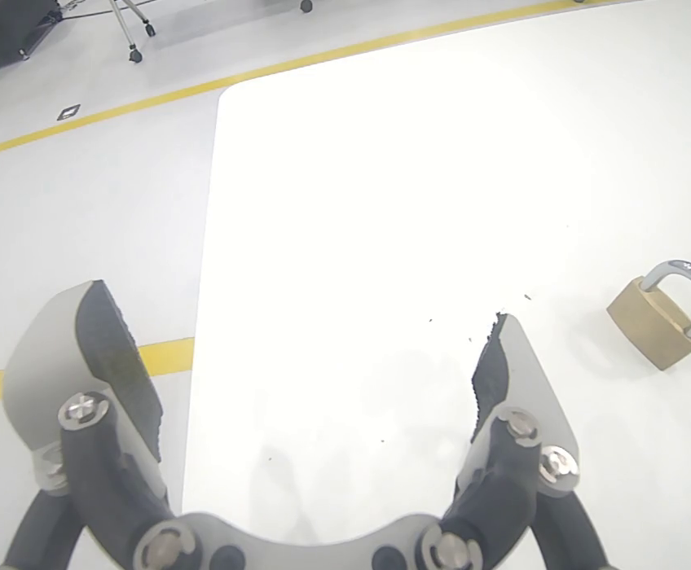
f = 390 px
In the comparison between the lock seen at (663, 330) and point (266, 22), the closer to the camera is the lock seen at (663, 330).
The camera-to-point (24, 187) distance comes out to 161cm.
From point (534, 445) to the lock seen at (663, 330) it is 18cm.
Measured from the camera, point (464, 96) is 37cm away.
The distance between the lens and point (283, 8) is 224cm.
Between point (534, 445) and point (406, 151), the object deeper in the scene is point (406, 151).
